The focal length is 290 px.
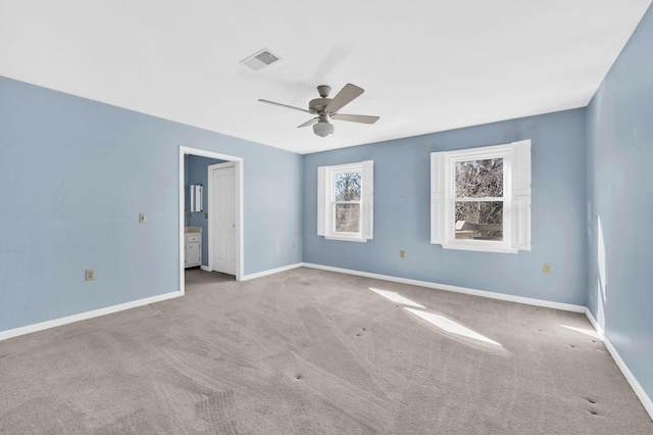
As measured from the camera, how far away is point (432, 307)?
3.62 metres

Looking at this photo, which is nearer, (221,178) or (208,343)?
(208,343)

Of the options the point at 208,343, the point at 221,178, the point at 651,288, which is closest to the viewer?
the point at 651,288

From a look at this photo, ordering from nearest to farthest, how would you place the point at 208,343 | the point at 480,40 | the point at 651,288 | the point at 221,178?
the point at 651,288
the point at 480,40
the point at 208,343
the point at 221,178

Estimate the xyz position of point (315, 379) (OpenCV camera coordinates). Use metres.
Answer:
(-0.08, 1.18, 2.09)

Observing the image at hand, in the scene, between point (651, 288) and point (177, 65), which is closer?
point (651, 288)

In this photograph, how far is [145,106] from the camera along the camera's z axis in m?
3.45

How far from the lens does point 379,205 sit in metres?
5.14

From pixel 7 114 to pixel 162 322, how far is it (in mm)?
2464

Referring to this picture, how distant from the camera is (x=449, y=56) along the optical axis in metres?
2.37

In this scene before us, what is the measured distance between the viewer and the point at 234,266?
540 cm

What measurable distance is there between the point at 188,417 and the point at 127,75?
2.87 meters

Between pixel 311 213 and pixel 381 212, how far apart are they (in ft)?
5.38

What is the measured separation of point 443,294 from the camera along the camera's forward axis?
420 cm

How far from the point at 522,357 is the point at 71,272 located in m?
4.47

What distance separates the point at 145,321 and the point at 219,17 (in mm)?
3030

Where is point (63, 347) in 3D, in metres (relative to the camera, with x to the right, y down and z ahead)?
(-2.31, 1.15, 2.53)

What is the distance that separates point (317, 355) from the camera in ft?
7.98

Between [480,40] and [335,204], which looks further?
[335,204]

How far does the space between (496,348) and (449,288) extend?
1885mm

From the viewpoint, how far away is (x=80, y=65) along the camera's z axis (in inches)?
99.0

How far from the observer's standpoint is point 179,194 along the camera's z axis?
4051 millimetres

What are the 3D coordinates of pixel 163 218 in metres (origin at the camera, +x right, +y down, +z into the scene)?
(-2.21, 0.01, 3.92)
